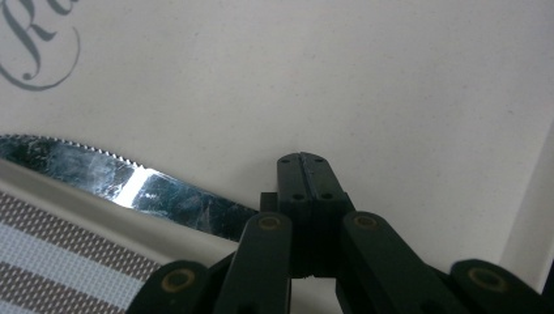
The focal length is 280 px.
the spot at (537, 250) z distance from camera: 12.0cm
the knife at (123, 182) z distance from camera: 10.2cm
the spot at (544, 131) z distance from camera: 13.1cm
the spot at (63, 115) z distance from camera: 9.9cm
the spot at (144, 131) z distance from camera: 10.4cm
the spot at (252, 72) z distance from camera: 11.2cm
